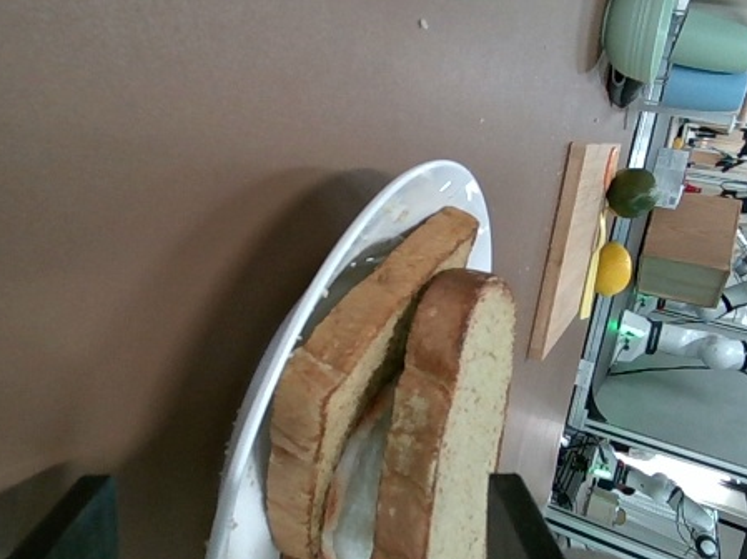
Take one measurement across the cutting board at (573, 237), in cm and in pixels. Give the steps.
Real size ≈ 24.2 cm
Edges: (546, 354), (595, 144)
Apparent size = sqrt((595 - 546)^2 + (354 - 144)^2) = 216 px
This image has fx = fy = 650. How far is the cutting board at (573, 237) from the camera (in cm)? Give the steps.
Depth = focal length * real size / apparent size = 650 * 24.2 / 216 = 72.8 cm
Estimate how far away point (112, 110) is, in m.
0.14
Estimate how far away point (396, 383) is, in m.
0.23
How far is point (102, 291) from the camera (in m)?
0.15
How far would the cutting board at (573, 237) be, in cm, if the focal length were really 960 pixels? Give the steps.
Depth = focal length * real size / apparent size = 960 * 24.2 / 216 = 107.6 cm
